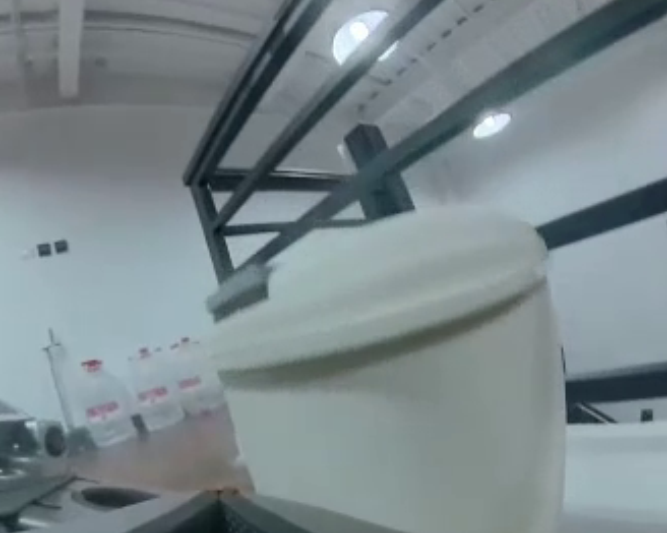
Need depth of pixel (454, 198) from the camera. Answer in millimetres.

5964 millimetres

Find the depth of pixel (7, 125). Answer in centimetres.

164.8 centimetres

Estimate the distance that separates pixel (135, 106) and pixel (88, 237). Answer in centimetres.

151.9 centimetres

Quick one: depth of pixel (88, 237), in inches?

73.7 inches

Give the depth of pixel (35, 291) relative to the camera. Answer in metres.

1.486 metres

